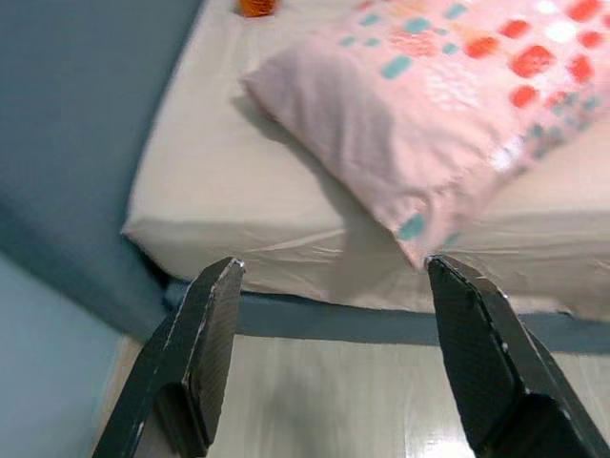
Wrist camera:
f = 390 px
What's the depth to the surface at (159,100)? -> About 26.8 inches from the camera.
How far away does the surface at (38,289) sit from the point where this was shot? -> That's 21.3 inches.
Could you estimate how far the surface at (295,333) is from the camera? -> I'd say 30.3 inches.
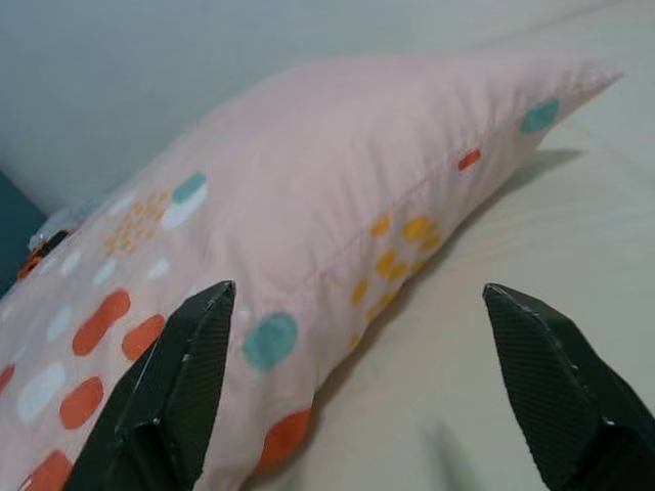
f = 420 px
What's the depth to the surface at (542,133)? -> About 12.7 inches from the camera.
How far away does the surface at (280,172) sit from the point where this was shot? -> That's 9.1 inches.
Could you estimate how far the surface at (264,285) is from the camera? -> I'd say 8.1 inches.
